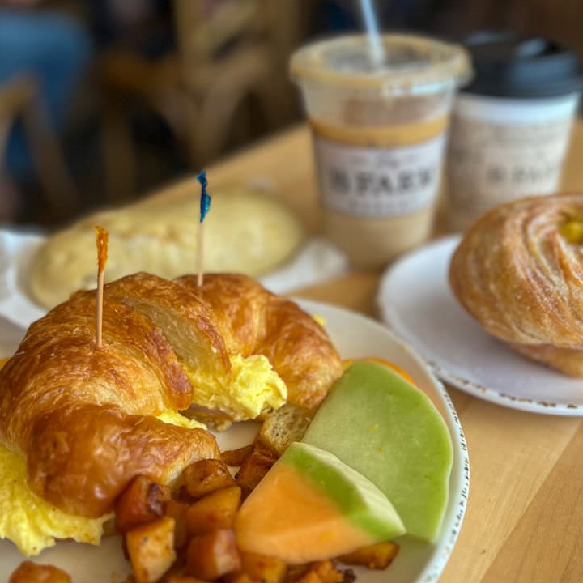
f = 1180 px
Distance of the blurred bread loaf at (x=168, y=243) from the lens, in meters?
It's roughly 0.639 m from the lens.
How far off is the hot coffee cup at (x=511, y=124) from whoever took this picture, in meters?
It's 0.668 m away.
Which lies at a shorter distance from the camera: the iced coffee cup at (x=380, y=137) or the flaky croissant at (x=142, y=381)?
Closer: the flaky croissant
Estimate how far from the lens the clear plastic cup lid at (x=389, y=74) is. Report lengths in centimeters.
Maybe 63.5 cm.
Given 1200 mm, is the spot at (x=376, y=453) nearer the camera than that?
Yes
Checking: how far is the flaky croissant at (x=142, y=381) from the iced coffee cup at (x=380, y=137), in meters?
roughly 0.213 m
